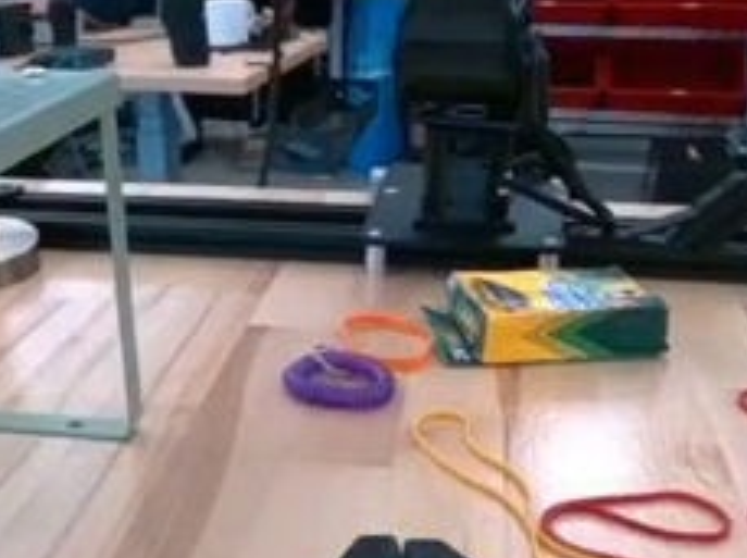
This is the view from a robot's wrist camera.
Tip to tip, the box at (x=536, y=318) measures about 0.11 m.
